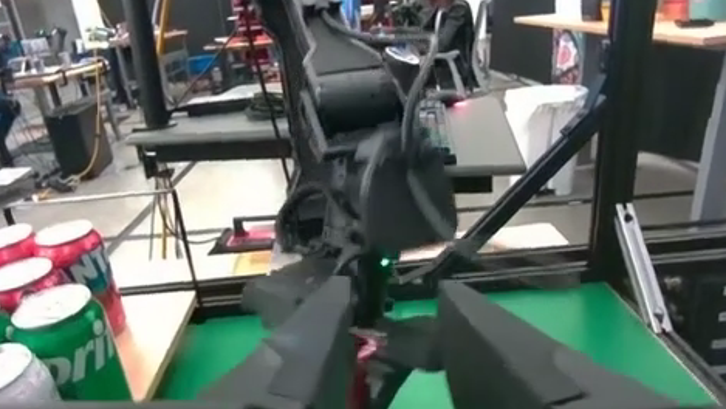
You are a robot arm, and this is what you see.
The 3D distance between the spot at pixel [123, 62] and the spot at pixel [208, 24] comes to 1026 millimetres.
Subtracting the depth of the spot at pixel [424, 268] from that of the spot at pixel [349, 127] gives -283 millimetres.
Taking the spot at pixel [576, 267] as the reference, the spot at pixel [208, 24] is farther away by 4704 millimetres.
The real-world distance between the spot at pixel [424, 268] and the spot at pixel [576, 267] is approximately 199 millimetres.
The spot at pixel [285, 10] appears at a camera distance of 459 millimetres.
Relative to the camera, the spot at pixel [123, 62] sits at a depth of 4824 millimetres.
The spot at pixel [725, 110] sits 2157 millimetres from the camera.
